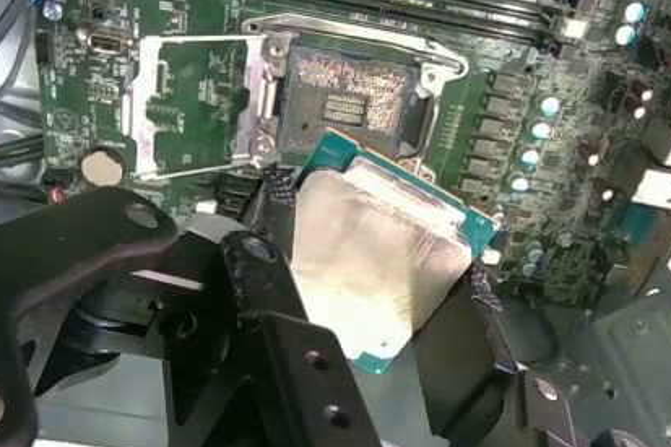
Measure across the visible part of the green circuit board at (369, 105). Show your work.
Actual span ≈ 29.3 cm
Endpoints: (43, 105), (670, 105)
Span in pixels = 670 - 43 = 627 px
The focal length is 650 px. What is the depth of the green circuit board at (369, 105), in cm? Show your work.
Depth = focal length · actual span / span in pixels = 650 · 29.3 / 627 = 30.4 cm
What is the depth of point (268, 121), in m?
0.30
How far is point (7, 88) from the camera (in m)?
0.32
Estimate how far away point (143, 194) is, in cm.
33.2
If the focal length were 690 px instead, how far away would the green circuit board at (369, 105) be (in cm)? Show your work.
Depth = focal length · actual span / span in pixels = 690 · 29.3 / 627 = 32.2 cm
